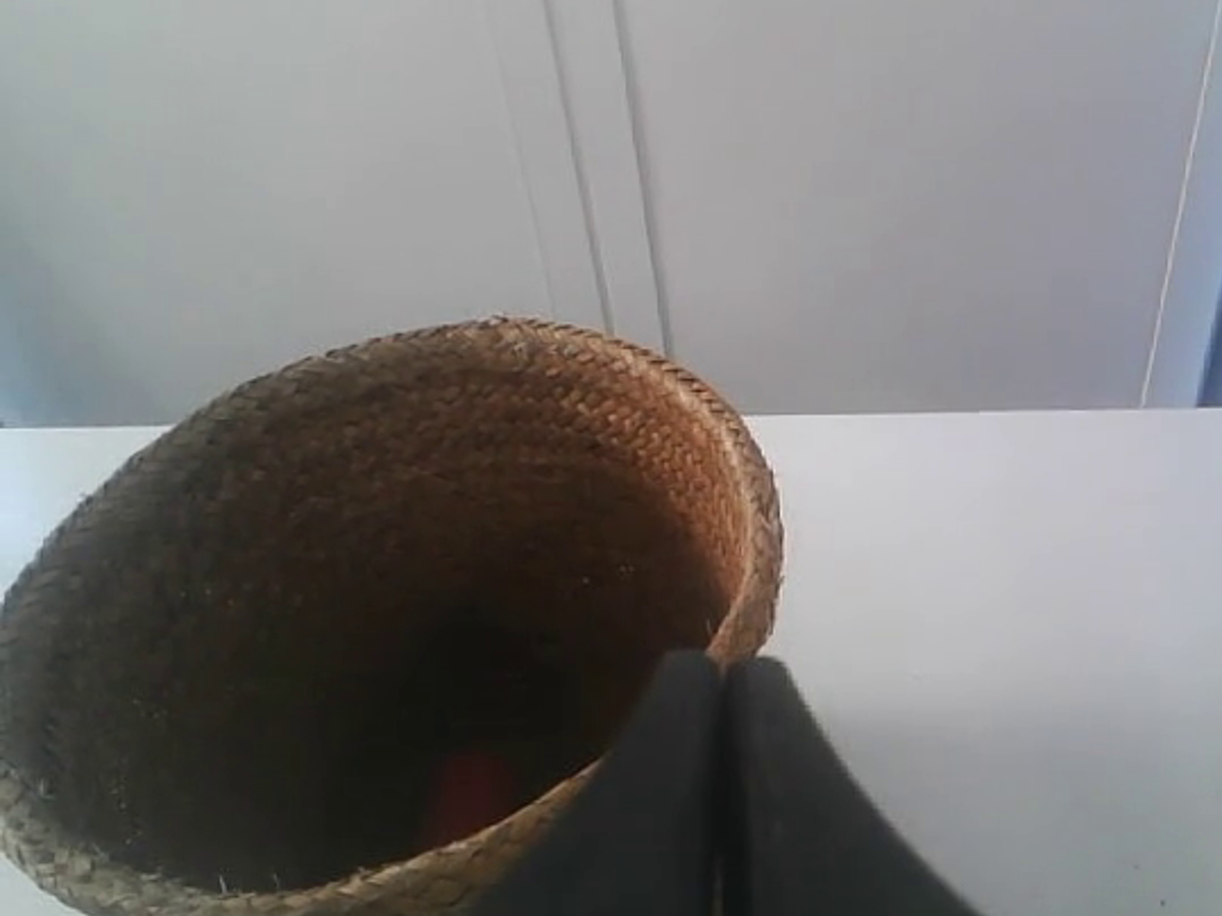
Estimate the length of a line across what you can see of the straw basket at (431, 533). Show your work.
Physical size ≈ 25.5 cm
Opposite edges: (58, 896), (662, 360)
Size in pixels = √((662 − 58)² + (896 − 360)²) = 808 px
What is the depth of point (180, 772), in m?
0.418
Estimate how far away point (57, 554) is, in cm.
39.9
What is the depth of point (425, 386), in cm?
47.8
